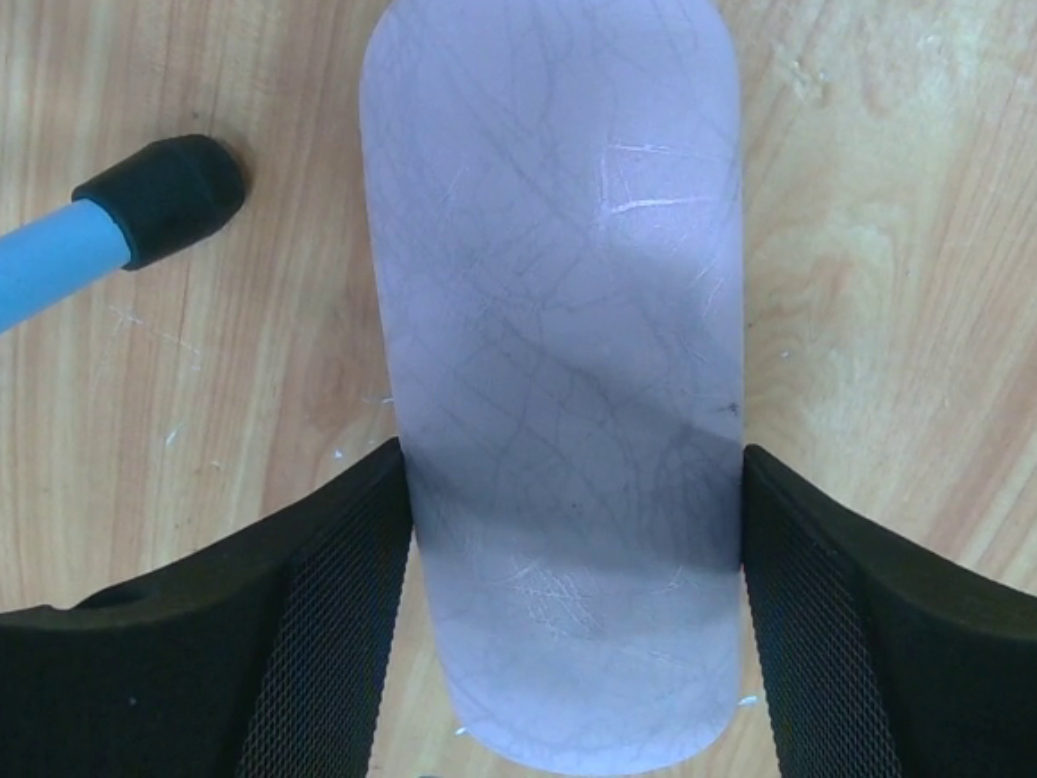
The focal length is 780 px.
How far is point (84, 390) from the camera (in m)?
0.178
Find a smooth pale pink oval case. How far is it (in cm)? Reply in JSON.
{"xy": [555, 160], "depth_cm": 11.1}
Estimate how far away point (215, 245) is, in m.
0.162
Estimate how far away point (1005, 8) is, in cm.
13.2
